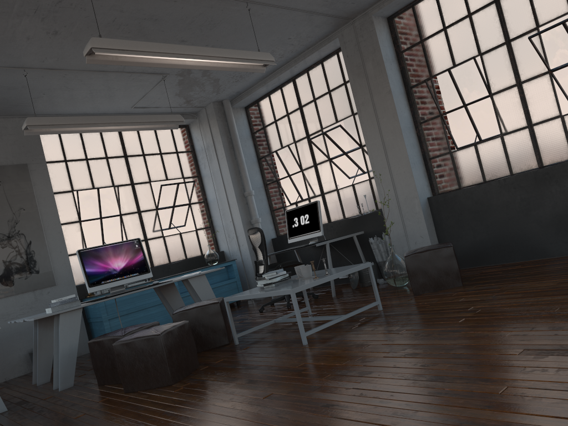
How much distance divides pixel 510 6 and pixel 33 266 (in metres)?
6.29

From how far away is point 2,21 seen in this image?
14.0 ft

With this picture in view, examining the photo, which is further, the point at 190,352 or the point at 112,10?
the point at 112,10

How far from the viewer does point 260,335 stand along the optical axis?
184 inches

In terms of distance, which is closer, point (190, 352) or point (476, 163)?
point (190, 352)

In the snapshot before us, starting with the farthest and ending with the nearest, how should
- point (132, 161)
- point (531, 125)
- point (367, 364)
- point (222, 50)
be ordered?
1. point (132, 161)
2. point (531, 125)
3. point (222, 50)
4. point (367, 364)

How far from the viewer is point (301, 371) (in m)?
3.09

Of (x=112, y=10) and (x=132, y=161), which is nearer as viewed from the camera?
(x=112, y=10)

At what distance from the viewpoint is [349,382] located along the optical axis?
8.71ft

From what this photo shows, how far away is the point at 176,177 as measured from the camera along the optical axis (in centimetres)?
824

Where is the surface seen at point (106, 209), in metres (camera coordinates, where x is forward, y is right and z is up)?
(7.33, -2.64, 0.26)

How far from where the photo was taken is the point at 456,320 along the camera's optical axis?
133 inches

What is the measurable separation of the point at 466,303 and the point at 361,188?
3.19m

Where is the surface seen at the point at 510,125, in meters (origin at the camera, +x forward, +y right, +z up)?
(5.20, 2.40, 1.08)

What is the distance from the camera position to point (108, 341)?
4.10 metres

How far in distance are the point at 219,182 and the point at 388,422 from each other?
648cm

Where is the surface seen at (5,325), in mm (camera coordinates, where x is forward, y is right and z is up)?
(5982, -3391, -1200)

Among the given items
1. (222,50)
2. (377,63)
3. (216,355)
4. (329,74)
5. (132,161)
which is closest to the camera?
(216,355)

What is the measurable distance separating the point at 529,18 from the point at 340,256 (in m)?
3.72

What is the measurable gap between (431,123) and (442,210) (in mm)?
1052

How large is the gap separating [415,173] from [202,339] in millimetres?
3121

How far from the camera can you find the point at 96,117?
18.2ft

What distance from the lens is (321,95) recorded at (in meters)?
7.05
